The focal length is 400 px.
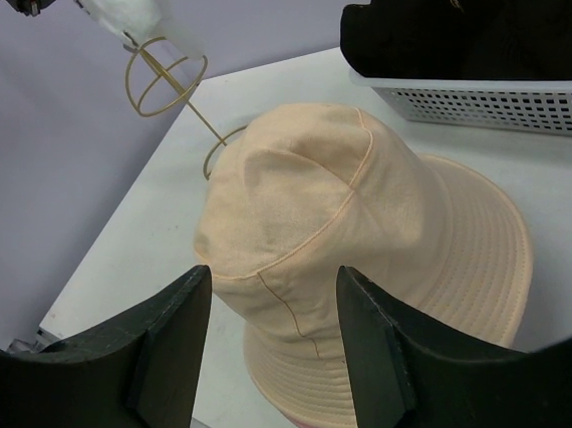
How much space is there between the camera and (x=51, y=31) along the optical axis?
0.792 meters

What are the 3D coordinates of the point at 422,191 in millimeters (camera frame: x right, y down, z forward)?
(87, -14, 253)

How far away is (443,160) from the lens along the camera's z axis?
1.141 feet

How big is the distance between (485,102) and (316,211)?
12.16 inches

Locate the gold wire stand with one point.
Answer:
[166,76]

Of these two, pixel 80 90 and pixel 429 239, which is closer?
pixel 429 239

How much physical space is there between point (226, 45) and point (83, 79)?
1.081 feet

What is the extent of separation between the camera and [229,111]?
867 mm

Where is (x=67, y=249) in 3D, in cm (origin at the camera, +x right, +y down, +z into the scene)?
(-47.7, 7.7, 84.4)

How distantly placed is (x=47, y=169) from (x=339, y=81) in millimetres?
617

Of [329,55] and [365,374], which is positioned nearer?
[365,374]

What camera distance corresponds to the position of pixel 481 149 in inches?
18.94

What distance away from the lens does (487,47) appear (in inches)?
18.31

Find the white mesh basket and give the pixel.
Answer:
[488, 106]

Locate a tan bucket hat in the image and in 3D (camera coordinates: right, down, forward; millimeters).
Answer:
(355, 246), at (39, 18, 226)

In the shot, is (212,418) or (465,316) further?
(212,418)

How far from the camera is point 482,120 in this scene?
0.480m

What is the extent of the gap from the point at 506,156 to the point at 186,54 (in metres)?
0.430

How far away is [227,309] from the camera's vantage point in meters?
0.535

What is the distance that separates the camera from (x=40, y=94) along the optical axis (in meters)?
0.782
